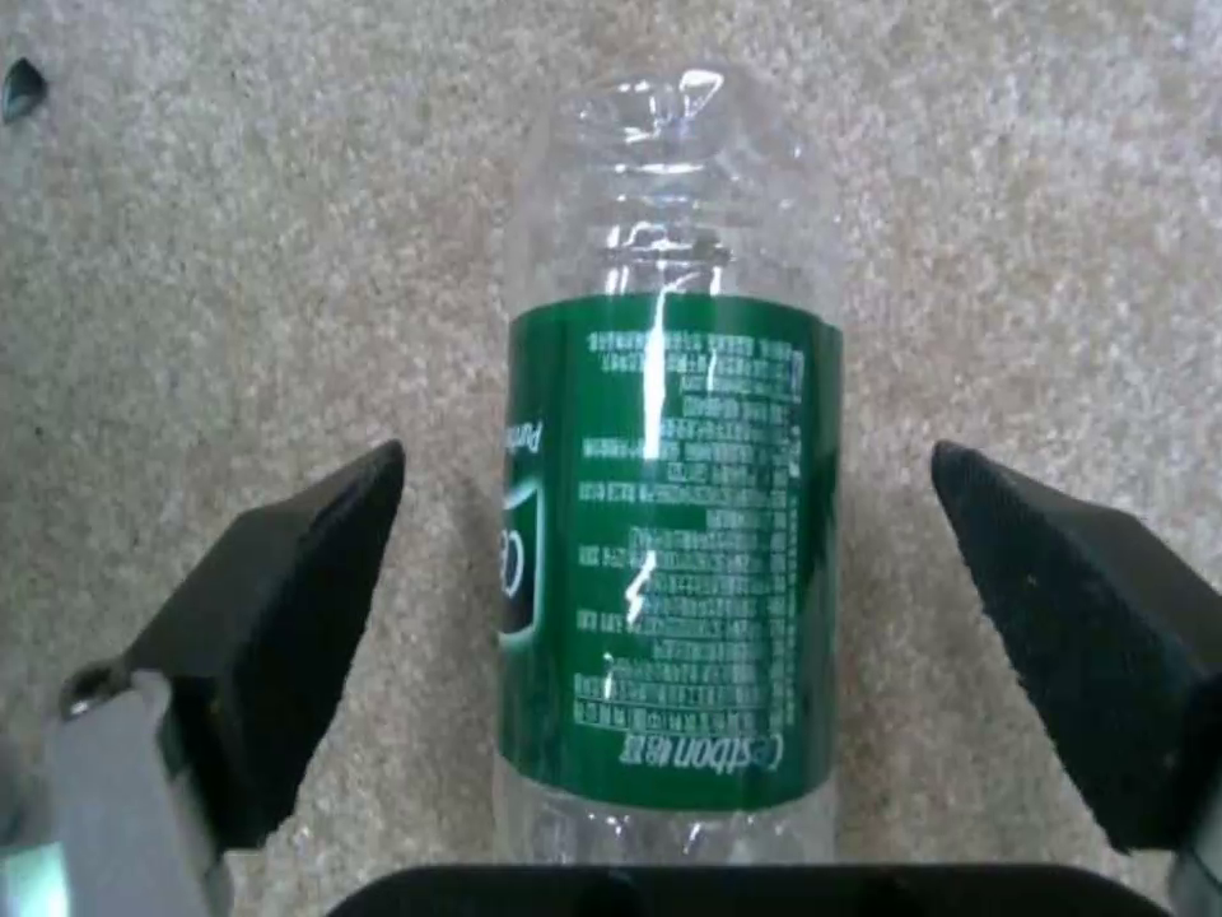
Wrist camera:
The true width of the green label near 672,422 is 5.5 centimetres.
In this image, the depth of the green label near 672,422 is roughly 9.1 centimetres.
